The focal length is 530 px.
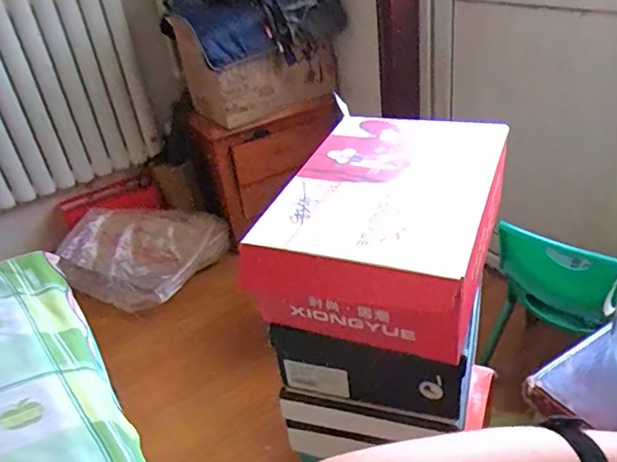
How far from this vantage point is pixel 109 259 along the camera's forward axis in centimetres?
169.9

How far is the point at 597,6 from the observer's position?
1.181 meters

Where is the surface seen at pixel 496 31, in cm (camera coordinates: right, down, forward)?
(50.6, -53.9, 141.9)

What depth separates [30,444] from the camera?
2.675ft

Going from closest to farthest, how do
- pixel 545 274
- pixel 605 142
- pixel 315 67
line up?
pixel 545 274 < pixel 605 142 < pixel 315 67

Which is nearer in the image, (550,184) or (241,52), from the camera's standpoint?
(550,184)

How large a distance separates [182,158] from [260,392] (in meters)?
0.876

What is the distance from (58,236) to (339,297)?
1.578m

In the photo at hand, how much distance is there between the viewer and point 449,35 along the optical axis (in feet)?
5.123

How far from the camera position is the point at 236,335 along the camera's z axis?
1542mm

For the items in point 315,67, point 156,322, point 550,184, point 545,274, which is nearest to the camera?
point 545,274

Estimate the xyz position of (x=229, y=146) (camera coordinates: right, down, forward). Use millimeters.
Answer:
(-260, -276, 1729)

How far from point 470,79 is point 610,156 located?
474 mm

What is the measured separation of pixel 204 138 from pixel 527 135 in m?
0.974

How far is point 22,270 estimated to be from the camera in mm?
1167

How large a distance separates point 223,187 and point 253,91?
0.387 metres

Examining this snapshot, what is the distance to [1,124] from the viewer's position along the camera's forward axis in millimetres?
1314

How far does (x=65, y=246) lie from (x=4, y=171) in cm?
29.1

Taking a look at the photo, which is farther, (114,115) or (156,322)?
(114,115)

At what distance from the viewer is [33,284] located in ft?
3.816

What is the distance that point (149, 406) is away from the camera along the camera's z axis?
4.694 feet

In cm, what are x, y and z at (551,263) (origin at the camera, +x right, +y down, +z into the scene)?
(48.8, 6.5, 105.9)

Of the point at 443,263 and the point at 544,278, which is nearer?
the point at 443,263
